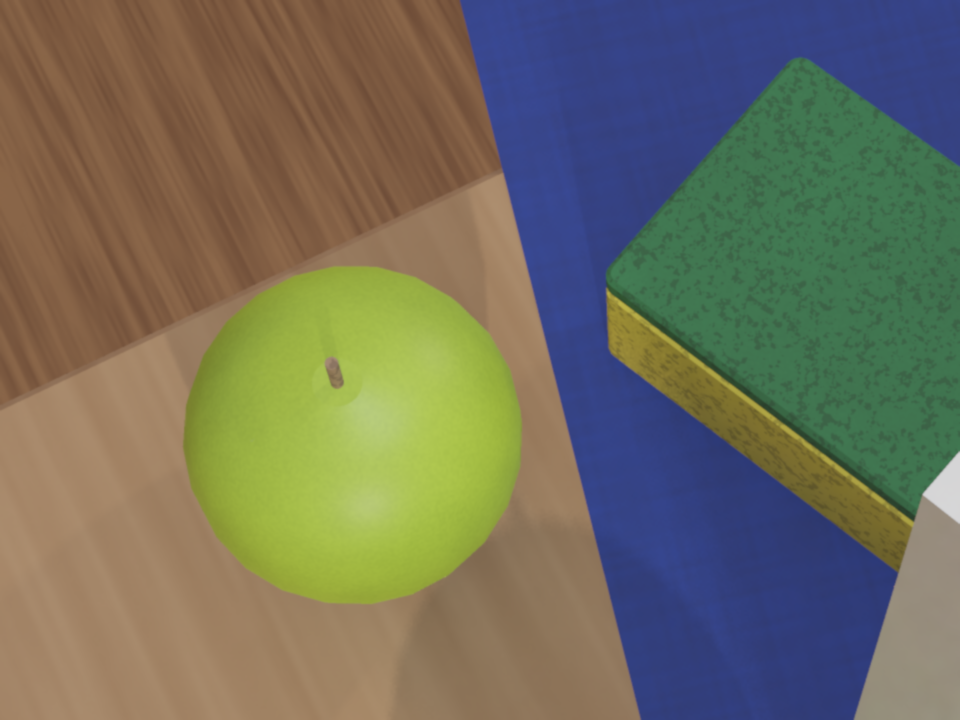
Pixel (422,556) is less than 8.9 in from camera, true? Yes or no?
no
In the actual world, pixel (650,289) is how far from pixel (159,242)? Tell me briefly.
38.8 in
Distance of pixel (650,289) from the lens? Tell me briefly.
21.0 in from the camera.
